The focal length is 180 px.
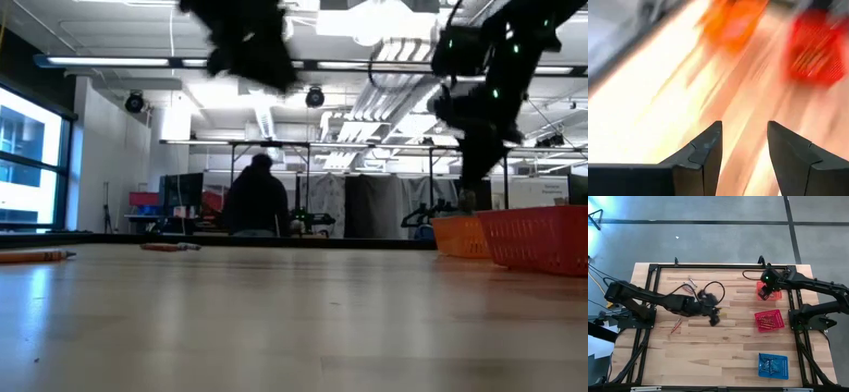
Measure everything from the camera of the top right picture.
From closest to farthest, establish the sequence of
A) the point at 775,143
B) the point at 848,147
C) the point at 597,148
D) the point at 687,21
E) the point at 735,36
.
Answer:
the point at 775,143
the point at 848,147
the point at 597,148
the point at 735,36
the point at 687,21

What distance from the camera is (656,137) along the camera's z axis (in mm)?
315

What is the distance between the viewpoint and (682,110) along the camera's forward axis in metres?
0.340

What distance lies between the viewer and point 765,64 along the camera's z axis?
387mm

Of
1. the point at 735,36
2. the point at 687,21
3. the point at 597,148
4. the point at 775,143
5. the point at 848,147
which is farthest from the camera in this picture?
the point at 687,21

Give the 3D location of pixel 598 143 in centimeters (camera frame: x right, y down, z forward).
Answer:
(-20.8, 7.8, 31.9)

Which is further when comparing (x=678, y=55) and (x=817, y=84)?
(x=678, y=55)

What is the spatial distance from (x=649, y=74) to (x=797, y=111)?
315 millimetres

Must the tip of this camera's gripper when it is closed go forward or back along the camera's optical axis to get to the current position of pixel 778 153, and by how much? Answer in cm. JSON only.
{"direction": "back", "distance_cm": 2.5}

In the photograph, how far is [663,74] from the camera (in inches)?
15.47

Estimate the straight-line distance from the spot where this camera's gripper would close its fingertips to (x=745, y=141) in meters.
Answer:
0.198

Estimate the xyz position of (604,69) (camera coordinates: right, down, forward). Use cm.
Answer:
(-24.6, -6.2, 39.7)

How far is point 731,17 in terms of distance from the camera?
0.434 m

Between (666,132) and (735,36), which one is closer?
(666,132)

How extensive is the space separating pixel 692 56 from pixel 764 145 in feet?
0.836

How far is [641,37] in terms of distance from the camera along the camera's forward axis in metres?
0.449

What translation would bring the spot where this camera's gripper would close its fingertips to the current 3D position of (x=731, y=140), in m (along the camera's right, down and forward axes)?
(0.005, 0.052, 0.192)

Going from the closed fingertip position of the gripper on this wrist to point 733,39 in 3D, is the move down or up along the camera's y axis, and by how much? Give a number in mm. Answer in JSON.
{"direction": "up", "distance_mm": 140}

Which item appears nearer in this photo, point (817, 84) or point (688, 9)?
point (817, 84)

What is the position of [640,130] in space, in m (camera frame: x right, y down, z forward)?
(-0.138, 0.059, 0.325)

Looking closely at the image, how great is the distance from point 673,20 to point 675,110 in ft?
0.942

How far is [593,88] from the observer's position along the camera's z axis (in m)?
0.386

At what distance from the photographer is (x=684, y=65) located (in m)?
0.402

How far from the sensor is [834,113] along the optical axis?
309mm

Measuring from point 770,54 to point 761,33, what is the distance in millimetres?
75

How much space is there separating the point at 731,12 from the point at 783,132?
42.2cm

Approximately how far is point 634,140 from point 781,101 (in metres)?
0.277
